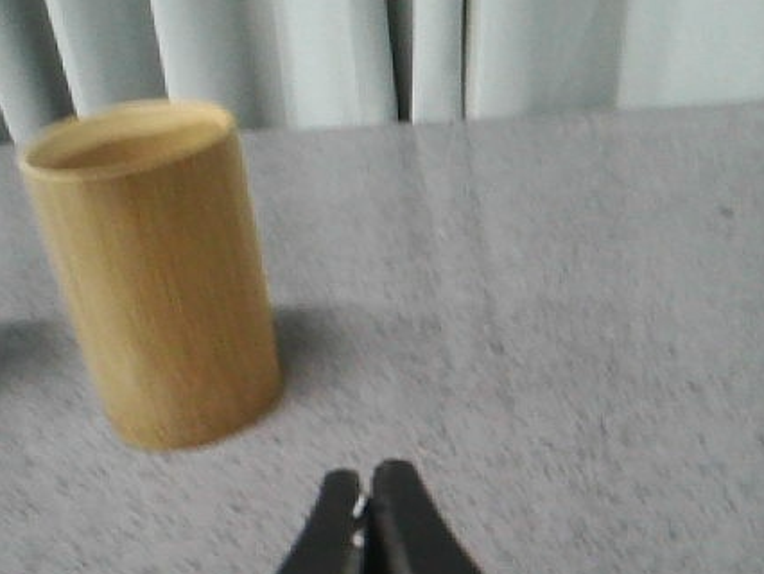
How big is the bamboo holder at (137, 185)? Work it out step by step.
Actual size ≈ 14.3 cm
Opposite edges: (119, 107), (194, 443)
Size in the image = √((194 − 119)² + (443 − 107)²) = 344 px
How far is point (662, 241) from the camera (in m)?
0.482
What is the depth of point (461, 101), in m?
0.695
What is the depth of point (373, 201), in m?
0.571
